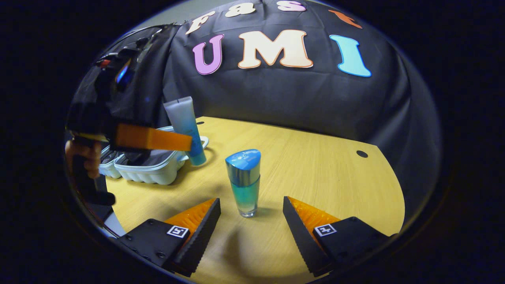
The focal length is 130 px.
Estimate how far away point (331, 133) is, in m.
0.529
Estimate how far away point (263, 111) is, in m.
0.635
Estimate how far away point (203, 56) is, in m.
0.580
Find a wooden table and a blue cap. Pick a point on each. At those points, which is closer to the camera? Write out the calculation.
Wooden table: at (315, 173), depth ≈ 30.5 cm
Blue cap: at (245, 181), depth ≈ 14.7 cm
Compare the depths: 14.7 < 30.5
Answer: blue cap
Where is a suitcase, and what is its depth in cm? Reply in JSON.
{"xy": [146, 167], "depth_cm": 21.2}
